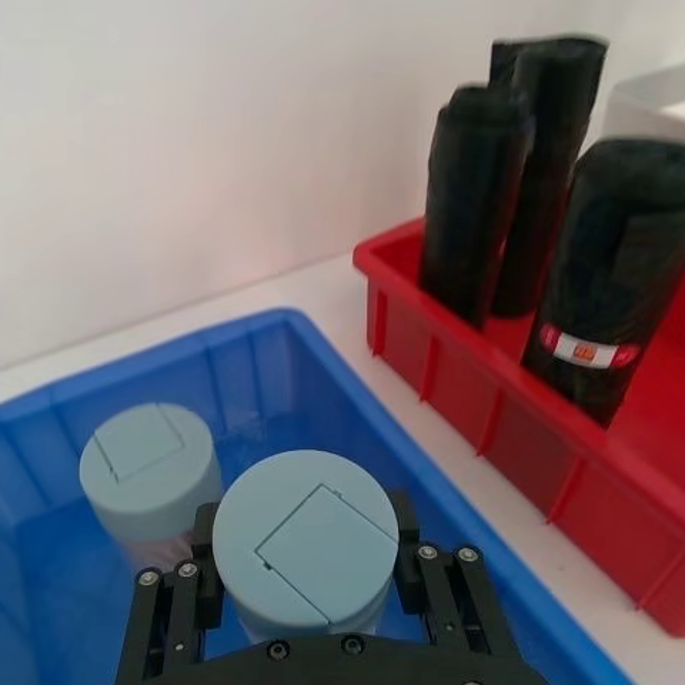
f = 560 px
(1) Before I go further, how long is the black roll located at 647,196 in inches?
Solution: 3.9
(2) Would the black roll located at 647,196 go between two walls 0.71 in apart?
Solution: No.
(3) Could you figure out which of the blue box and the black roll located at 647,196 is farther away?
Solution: blue box
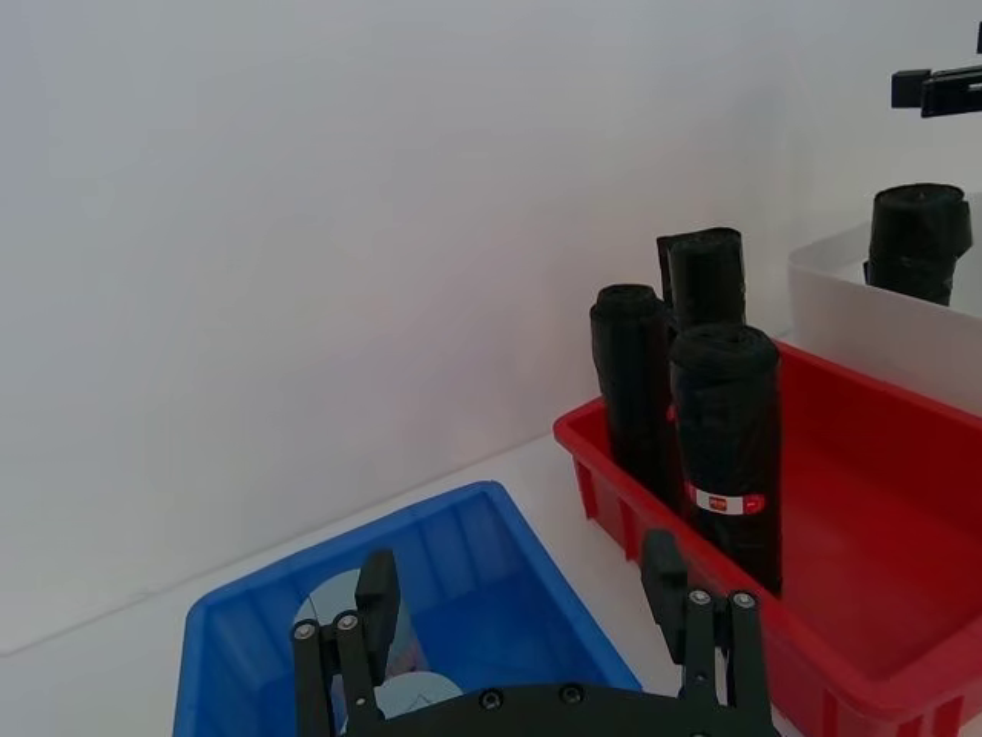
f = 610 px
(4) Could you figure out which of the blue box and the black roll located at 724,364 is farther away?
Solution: blue box
